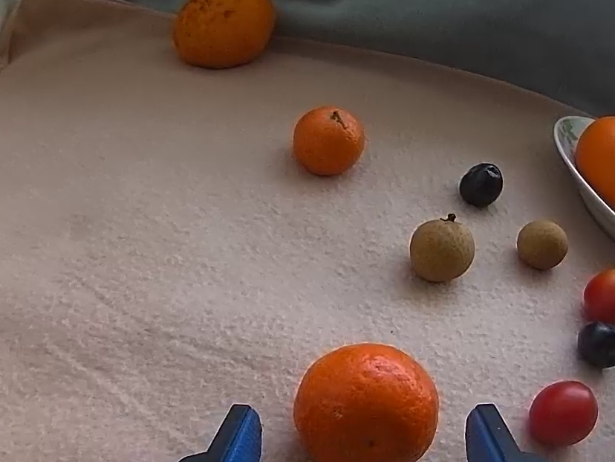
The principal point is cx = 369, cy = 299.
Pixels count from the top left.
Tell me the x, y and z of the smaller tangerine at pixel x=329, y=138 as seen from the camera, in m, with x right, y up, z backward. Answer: -0.017, 0.076, -0.212
